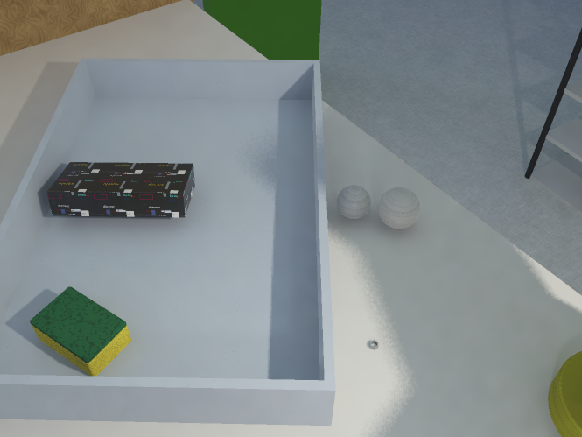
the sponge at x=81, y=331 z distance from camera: 0.657 m
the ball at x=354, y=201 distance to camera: 0.806 m
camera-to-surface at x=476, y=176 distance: 1.934 m
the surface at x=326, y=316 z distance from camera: 0.633 m
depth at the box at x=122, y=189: 0.788 m
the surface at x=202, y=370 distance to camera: 0.667 m
